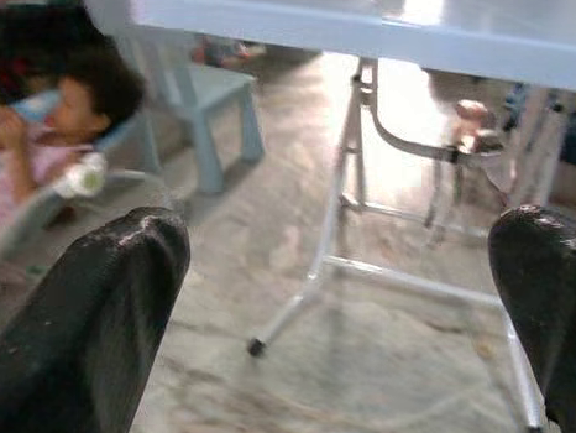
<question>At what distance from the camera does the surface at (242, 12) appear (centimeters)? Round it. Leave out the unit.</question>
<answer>56</answer>
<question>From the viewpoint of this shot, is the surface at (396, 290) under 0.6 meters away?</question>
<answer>No.</answer>
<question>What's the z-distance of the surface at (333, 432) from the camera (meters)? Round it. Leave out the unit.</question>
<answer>0.92</answer>
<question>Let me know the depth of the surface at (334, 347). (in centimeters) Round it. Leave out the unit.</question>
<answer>106</answer>
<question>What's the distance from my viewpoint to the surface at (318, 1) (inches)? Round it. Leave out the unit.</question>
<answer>22</answer>
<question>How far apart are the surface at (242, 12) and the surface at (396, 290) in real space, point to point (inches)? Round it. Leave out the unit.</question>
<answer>31</answer>
